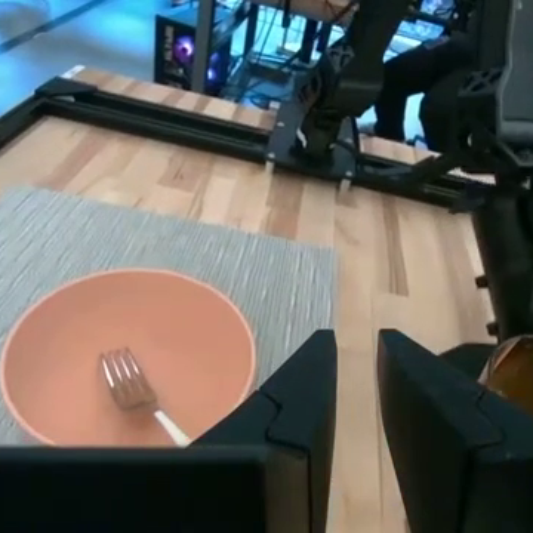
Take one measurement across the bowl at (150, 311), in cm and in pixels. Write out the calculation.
Physical span ≈ 14.7 cm
Opposite edges: (0, 358), (255, 358)
Span in the image = 255 − 0 = 255 px
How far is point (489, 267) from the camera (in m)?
0.342
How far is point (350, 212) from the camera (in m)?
0.624
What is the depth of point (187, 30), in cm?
226.5
